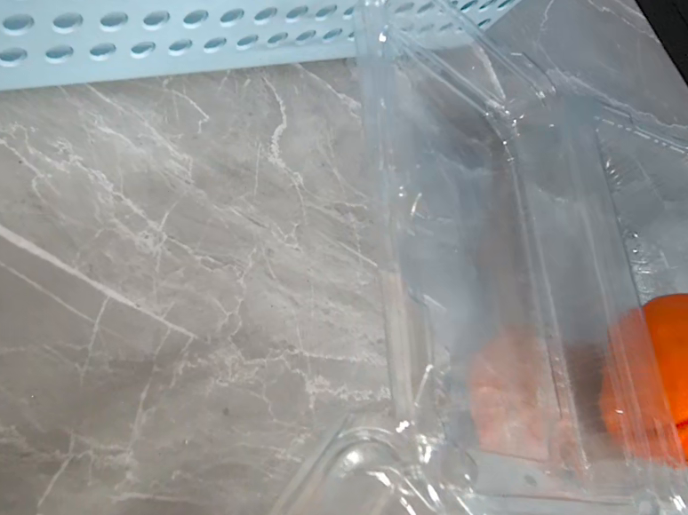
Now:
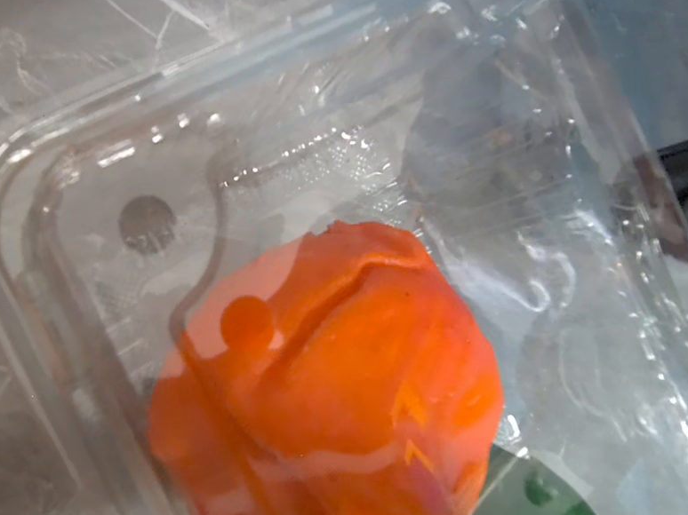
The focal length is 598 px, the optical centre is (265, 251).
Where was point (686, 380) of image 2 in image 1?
out of view
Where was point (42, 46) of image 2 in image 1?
out of view
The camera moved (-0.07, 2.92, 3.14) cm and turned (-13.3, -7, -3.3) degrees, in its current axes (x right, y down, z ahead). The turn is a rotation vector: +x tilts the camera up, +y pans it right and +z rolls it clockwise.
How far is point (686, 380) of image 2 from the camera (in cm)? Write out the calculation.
In image 1: out of view, so can't triangulate
Depth by eye: about 21.8 cm
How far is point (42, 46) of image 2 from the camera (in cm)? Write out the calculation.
In image 1: out of view, so can't triangulate
Depth by eye: about 15.5 cm
